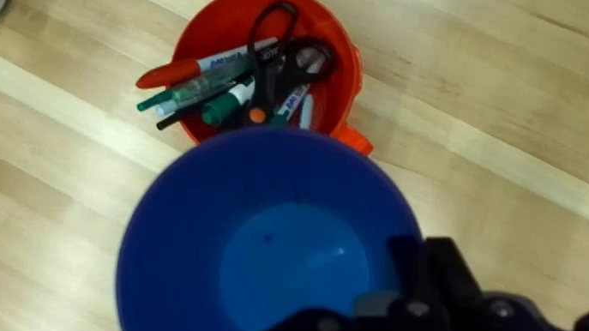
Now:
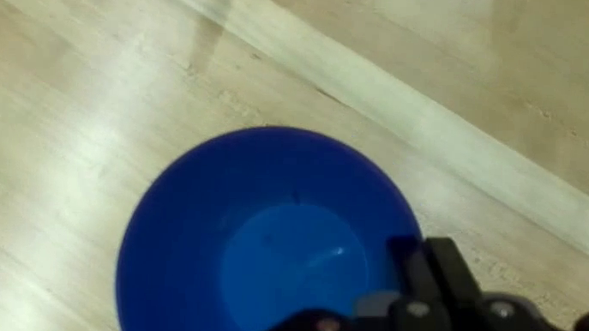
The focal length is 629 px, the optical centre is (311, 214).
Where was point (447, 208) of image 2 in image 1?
out of view
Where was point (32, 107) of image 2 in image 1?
hidden
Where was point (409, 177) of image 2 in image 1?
out of view
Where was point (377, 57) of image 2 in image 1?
hidden
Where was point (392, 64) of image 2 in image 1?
hidden
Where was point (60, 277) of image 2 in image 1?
out of view
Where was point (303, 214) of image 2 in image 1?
moved
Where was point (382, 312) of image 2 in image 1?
on the gripper
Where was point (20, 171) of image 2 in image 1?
out of view
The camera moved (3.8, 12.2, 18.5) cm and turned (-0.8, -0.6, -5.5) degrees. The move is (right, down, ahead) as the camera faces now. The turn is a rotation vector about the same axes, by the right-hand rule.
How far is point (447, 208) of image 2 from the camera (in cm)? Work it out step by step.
Same point in image 1: out of view, so can't triangulate
Estimated depth ≈ 33.0 cm
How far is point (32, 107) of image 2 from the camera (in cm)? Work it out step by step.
Same point in image 1: hidden, so can't triangulate
Estimated depth ≈ 34.9 cm
